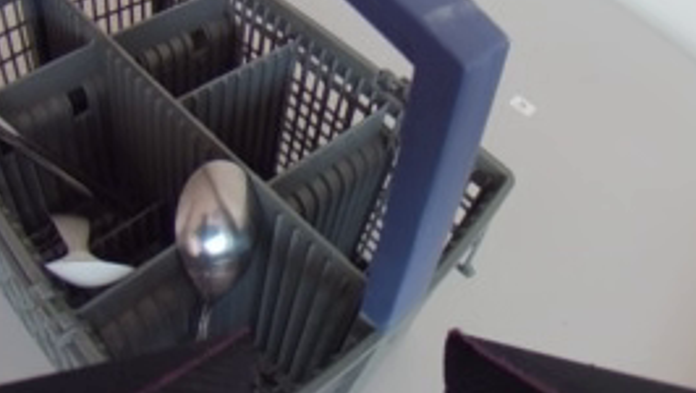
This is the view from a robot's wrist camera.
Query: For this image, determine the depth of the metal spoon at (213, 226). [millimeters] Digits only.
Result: 175
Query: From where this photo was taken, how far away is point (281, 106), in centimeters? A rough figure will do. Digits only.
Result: 26
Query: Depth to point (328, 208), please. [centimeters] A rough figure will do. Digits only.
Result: 22
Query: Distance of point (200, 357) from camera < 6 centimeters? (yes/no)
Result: No.
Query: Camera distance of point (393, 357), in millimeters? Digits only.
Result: 287
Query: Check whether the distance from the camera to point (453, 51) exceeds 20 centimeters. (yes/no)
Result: No.
